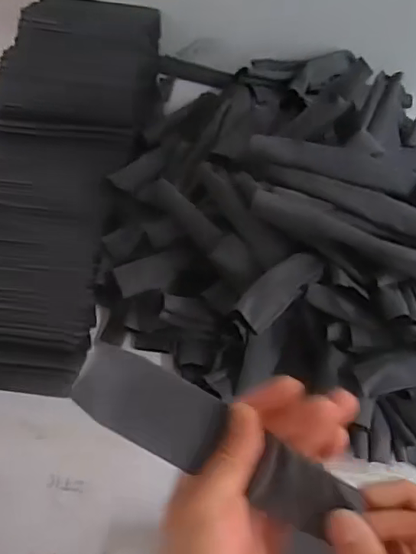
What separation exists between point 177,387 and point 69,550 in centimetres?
25.9

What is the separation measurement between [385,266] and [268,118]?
301 mm

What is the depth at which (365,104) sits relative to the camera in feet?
2.037

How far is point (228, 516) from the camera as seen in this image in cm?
29.9

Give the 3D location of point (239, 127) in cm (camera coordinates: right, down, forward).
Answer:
(4.1, -19.3, 70.1)

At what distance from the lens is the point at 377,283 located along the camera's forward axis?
0.518 metres

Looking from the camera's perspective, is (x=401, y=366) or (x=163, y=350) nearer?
(x=401, y=366)

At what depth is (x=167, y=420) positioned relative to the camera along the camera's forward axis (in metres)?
0.318

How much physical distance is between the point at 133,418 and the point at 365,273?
0.975ft

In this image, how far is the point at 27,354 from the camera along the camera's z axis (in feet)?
1.905

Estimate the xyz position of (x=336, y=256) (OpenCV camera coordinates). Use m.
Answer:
(0.126, -0.020, 0.532)

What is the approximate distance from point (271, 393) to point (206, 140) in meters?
0.457

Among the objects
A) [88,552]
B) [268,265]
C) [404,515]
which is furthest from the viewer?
[268,265]

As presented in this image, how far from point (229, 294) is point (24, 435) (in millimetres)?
246

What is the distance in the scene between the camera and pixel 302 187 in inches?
22.19

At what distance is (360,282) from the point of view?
524 mm

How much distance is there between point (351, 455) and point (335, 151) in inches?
12.43

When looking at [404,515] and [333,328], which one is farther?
[333,328]

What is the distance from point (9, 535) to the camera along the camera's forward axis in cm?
48.9

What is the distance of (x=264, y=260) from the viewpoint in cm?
54.7

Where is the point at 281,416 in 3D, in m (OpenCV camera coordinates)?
(0.042, 0.080, 0.311)

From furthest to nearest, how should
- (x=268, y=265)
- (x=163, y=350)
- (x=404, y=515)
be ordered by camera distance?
(x=163, y=350)
(x=268, y=265)
(x=404, y=515)

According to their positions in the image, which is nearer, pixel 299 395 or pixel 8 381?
pixel 299 395
